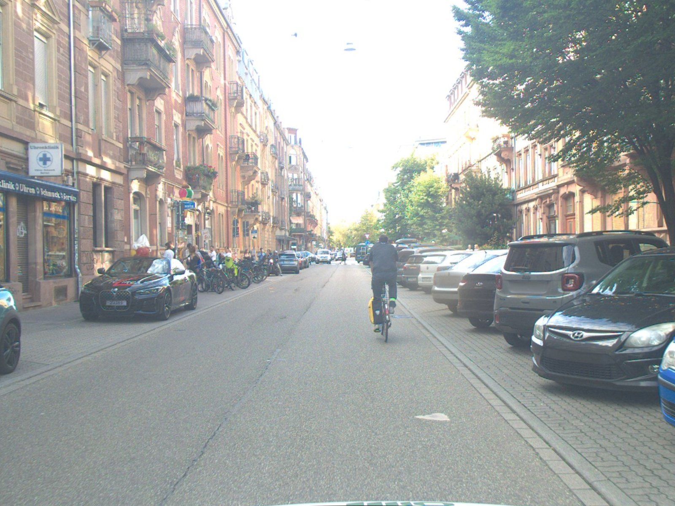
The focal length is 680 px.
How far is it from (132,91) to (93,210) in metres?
6.67

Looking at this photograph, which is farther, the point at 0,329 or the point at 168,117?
the point at 168,117

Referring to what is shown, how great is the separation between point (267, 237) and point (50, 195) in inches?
1932

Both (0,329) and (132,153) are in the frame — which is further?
(132,153)

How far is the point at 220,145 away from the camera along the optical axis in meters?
43.3

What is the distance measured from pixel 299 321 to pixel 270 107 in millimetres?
57530

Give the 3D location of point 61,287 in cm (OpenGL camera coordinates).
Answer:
(-766, -92, -1926)

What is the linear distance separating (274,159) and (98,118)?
50999 millimetres

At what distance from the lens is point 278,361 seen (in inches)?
385

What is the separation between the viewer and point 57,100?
19.5 metres

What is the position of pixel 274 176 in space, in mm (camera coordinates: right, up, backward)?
(-6950, 8073, -76079)

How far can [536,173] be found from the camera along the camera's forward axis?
43.2 m

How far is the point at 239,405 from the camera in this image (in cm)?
695

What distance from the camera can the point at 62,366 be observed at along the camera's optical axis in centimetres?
925

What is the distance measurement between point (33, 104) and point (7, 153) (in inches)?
81.7

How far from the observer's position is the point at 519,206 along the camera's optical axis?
4673cm

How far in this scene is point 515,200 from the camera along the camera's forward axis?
47663 millimetres

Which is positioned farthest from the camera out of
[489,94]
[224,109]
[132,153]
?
[224,109]

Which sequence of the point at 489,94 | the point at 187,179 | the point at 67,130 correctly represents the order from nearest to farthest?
the point at 489,94
the point at 67,130
the point at 187,179

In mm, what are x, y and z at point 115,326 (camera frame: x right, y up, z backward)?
(-4593, -1441, -14316)

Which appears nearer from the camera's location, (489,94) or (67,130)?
(489,94)

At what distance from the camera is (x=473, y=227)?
46.0 metres

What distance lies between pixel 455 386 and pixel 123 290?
8.96 metres
